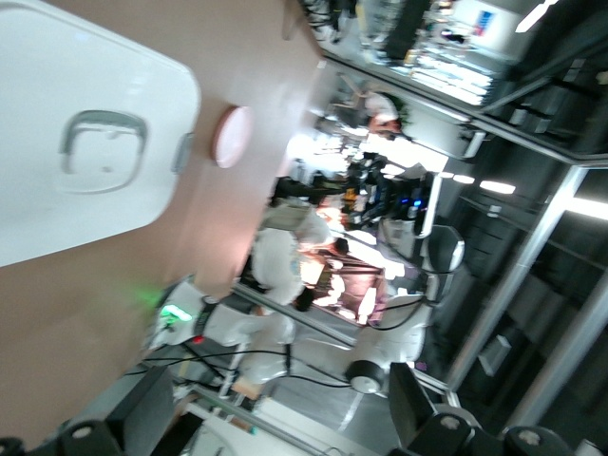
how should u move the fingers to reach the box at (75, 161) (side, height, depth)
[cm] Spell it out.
Left by twenty-two centimetres, up by eleven centimetres, forward by twenty-one centimetres
